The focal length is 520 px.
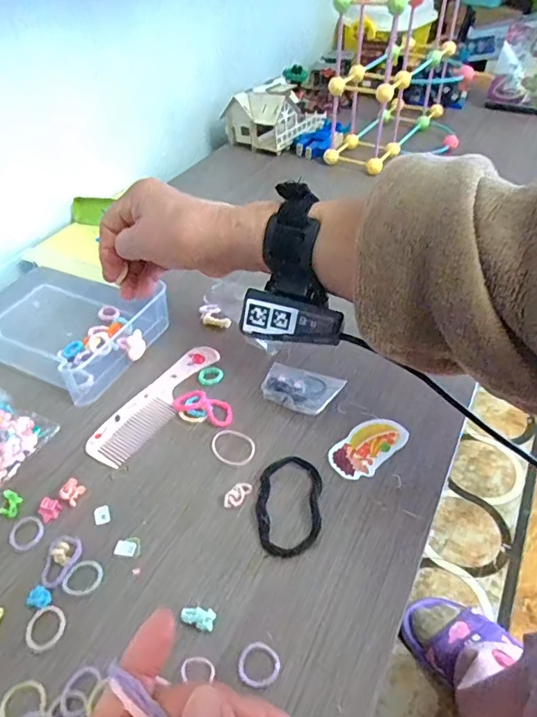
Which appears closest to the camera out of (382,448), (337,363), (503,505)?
(382,448)

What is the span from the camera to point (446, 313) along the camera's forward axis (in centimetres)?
27.2

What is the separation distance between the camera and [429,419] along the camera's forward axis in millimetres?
400

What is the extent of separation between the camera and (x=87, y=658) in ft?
0.910

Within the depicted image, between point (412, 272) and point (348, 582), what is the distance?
0.186 m

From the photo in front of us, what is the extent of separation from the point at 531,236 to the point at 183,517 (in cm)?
26.2

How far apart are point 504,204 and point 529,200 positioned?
12mm

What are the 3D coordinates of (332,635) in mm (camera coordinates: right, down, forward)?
(36, 155, 289)

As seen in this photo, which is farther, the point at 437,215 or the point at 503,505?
the point at 503,505

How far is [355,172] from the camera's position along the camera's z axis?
73.6cm

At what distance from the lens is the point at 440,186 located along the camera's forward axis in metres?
0.270

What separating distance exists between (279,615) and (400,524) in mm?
97

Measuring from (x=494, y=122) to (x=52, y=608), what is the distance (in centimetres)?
102.6

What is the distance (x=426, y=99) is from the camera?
906 millimetres

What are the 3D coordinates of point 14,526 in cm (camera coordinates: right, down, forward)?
(-16.3, 10.8, 33.3)

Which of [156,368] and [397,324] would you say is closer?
[397,324]

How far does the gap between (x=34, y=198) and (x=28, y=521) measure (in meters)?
0.409

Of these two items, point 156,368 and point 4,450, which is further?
point 156,368

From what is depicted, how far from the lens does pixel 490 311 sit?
26.3 centimetres

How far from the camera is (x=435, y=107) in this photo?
2.880ft

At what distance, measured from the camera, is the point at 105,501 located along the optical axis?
1.142 ft

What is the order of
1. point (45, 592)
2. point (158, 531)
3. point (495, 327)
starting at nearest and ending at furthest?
point (495, 327), point (45, 592), point (158, 531)

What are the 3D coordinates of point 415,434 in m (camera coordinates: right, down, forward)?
(0.111, 0.058, 0.388)
